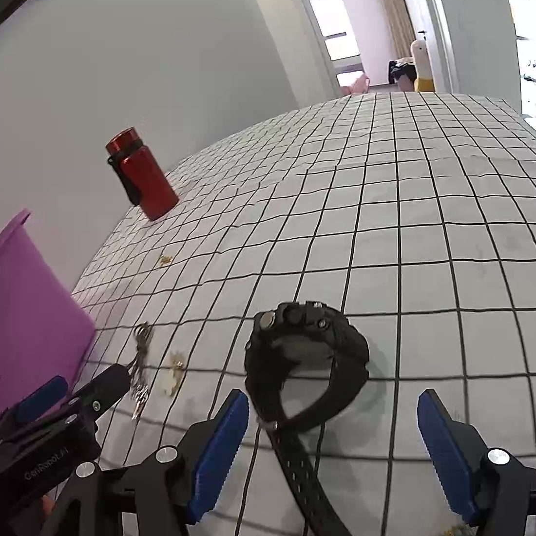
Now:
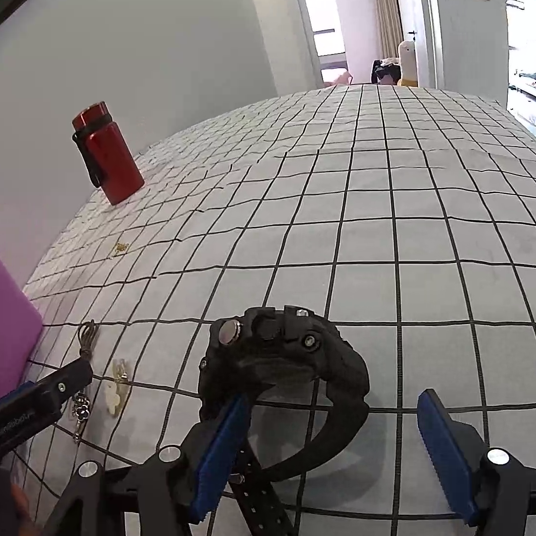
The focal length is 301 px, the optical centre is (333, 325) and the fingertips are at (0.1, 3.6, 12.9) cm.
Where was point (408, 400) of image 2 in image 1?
[404, 371]
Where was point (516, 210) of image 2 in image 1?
[508, 211]
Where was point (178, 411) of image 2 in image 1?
[225, 388]
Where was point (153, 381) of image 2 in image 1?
[205, 366]
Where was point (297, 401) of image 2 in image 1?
[320, 373]
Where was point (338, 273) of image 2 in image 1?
[352, 276]
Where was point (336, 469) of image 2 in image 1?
[348, 422]
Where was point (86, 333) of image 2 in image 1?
[141, 333]
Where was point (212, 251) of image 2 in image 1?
[249, 261]
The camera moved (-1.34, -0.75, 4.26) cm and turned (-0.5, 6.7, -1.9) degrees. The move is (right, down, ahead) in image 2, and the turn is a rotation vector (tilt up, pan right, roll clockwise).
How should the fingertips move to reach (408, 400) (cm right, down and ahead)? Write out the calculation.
In image 1: (404, 371)
Lens distortion: small
Without the rotation = (404, 371) rotated by (0.5, -6.7, 1.9) degrees = (366, 369)
Shift in x = 366 - 408 = -42 px
Pixels from centre = 366 - 333 = 33 px
Depth = (focal length * move right - pixels from centre * move ahead) / shift = (301 * (-1.34) - 33 * 4.26) / (-42) = (-403.34 - 140.58) / (-42) = -543.92 / (-42) = 13.0 cm
Right of the camera ~ 3.4 cm
Down from the camera ~ 3.4 cm
Offset = (right, down, depth) - fingertips = (3.4, 3.4, 13.0) - (0.1, 3.6, 12.9) = (3.3, -0.2, 0.1) cm
Would closing now pinch that exact spot? maybe
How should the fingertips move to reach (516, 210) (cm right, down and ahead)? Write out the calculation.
In image 1: (508, 211)
Lens distortion: large, but it mostly cancels out here
Without the rotation = (508, 211) rotated by (0.5, -6.7, 1.9) degrees = (468, 220)
Shift in x = 468 - 516 = -48 px
Pixels from centre = 468 - 333 = 135 px
Depth = (focal length * move right - pixels from centre * move ahead) / shift = (301 * (-1.34) - 135 * 4.26) / (-48) = (-403.34 - 575.1) / (-48) = -978.44 / (-48) = 20.4 cm
Right of the camera ~ 15.4 cm
Down from the camera ~ -9.7 cm
Offset = (right, down, depth) - fingertips = (15.4, -9.7, 20.4) - (0.1, 3.6, 12.9) = (15.3, -13.3, 7.5) cm
Would closing now pinch that exact spot? no
